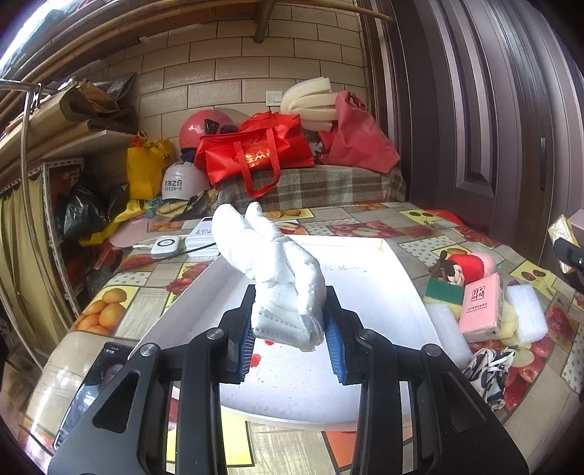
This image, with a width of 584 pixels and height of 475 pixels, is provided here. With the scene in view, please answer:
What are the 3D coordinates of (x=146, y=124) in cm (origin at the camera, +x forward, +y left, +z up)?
(84.0, 70.7, 56.8)

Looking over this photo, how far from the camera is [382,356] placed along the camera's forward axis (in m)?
0.06

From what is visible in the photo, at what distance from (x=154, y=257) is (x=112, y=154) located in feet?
2.84

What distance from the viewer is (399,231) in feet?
1.62

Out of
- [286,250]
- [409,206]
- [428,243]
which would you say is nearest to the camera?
[286,250]

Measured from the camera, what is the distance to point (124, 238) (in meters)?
0.69

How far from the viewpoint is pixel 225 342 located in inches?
2.88

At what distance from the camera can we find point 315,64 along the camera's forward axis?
0.91 metres

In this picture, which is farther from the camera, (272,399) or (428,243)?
(428,243)

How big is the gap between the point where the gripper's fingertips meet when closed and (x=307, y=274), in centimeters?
4.2

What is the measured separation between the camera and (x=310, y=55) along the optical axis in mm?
886

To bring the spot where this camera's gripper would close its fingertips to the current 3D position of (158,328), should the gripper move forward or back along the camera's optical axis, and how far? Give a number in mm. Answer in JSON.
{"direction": "forward", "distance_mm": 40}

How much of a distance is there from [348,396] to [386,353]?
0.387 ft

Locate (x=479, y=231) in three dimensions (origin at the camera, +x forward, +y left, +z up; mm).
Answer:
(641, -735, 28)

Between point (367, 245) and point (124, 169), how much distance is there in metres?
1.11

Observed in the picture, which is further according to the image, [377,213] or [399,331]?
[377,213]

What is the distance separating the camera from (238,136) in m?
0.70

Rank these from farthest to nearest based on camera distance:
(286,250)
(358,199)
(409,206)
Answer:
(358,199), (409,206), (286,250)

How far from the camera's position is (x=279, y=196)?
77.1 centimetres

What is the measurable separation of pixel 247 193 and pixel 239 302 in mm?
540

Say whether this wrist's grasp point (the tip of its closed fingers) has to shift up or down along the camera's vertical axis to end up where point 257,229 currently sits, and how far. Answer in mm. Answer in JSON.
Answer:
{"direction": "up", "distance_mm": 40}

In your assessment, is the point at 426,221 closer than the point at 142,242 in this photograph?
No

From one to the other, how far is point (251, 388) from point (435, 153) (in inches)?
41.56

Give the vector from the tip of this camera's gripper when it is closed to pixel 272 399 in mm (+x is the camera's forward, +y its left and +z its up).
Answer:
(13, 13, -91)

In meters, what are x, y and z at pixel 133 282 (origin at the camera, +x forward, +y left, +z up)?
(0.298, 0.253, -0.070)

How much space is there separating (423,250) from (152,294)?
0.48 m

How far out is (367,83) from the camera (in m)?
0.93
